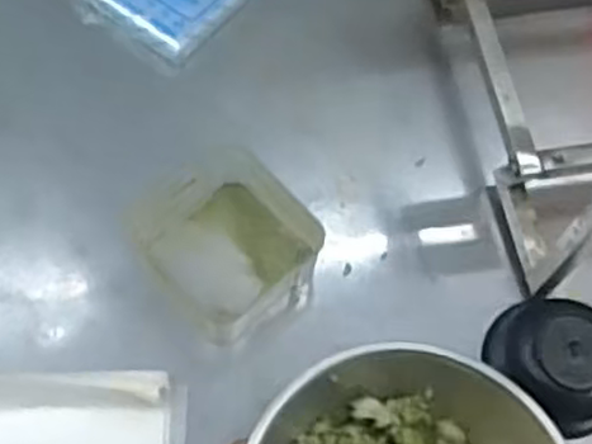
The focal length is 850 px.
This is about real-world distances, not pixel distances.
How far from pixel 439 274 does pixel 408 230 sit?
0.131ft

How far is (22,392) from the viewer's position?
56.8cm

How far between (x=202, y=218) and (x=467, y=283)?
0.643 feet

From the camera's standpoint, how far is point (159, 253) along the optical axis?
60.7 cm

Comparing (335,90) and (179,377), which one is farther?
(335,90)

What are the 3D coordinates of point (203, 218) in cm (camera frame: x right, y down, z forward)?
(-6.8, -0.3, 62.0)

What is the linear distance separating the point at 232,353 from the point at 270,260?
71 millimetres

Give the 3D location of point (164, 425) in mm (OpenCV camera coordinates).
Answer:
(-87, 133, 564)

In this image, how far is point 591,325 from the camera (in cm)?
57.5

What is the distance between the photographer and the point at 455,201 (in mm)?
675

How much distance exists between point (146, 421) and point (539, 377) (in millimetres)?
254

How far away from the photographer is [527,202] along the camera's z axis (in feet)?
2.024

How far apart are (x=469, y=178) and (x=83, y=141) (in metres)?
0.309

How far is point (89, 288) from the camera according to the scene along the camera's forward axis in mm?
597

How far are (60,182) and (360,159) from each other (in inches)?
8.91

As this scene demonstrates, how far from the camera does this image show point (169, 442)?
1.838 feet

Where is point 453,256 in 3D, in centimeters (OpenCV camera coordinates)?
(11.3, 2.5, 63.3)

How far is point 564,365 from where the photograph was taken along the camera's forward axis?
1.828 ft

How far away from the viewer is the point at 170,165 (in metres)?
0.634
